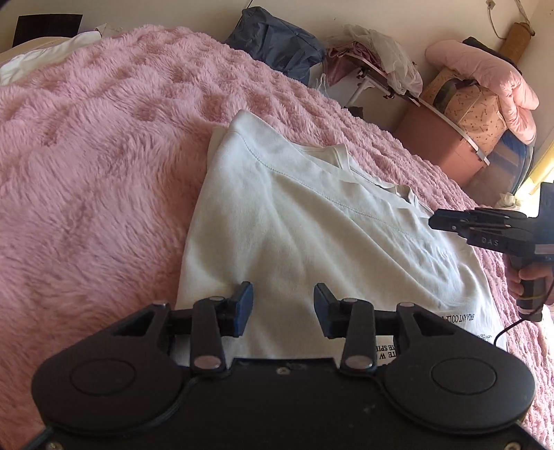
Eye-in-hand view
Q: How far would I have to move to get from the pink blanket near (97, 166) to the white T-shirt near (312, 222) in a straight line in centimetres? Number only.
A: 18
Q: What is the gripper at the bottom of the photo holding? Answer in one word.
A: Nothing
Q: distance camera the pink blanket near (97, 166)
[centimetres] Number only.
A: 14
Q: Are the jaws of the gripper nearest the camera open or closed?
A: The jaws are open, with a gap between them.
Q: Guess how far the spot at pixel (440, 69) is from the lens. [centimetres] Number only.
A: 127
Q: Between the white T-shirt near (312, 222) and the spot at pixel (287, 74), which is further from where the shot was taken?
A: spot at pixel (287, 74)
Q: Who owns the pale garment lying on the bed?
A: Can't tell from the photo.
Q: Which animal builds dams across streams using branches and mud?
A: A beaver
